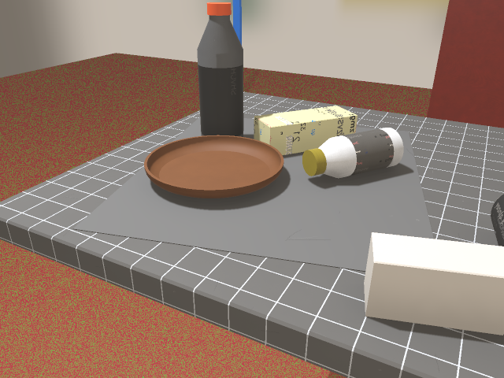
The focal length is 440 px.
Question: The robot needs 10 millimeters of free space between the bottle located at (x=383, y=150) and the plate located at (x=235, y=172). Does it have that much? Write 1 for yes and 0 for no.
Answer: 1

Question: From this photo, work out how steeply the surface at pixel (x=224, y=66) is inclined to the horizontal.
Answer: About 89°

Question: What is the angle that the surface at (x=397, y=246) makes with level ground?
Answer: About 0°

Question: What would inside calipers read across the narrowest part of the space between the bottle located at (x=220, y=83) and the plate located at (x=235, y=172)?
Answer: About 5 millimeters

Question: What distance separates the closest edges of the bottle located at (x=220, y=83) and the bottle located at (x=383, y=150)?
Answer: About 125 millimeters

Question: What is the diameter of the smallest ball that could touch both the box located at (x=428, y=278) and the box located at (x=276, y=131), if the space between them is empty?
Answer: About 261 millimeters

